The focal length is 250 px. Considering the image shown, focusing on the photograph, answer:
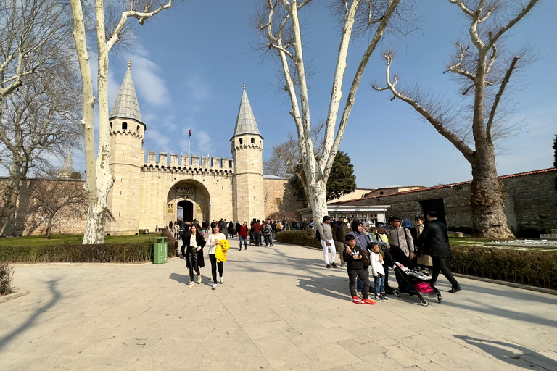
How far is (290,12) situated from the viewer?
10.7 meters

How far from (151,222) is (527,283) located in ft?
91.3

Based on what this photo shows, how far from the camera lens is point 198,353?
9.09 ft

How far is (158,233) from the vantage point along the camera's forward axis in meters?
23.9

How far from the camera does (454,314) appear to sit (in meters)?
3.88

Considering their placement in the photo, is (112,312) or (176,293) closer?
(112,312)

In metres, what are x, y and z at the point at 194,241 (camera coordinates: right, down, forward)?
(-2.07, 1.38, 6.20)

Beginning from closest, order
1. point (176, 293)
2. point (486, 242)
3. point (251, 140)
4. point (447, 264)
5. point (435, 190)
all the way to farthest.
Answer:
1. point (176, 293)
2. point (447, 264)
3. point (486, 242)
4. point (435, 190)
5. point (251, 140)

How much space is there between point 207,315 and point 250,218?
23.9m

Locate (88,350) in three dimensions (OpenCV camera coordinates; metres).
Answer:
(-2.17, 1.89, 2.90)

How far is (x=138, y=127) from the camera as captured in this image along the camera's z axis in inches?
1021

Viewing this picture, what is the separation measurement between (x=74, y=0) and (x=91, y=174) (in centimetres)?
688

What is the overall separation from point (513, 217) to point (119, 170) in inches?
1246

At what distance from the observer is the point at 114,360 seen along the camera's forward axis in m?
2.66

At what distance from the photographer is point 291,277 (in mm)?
6617

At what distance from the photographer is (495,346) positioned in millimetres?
2797

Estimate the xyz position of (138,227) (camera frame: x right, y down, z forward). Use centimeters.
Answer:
(-1366, 406, 2467)

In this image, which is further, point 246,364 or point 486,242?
point 486,242

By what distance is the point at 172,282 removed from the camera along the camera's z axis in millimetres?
6391

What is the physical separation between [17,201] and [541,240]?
38.9m

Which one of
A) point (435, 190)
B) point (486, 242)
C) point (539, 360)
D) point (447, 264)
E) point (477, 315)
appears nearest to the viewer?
point (539, 360)

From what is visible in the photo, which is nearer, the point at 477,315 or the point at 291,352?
the point at 291,352

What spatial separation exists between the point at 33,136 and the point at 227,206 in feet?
58.5
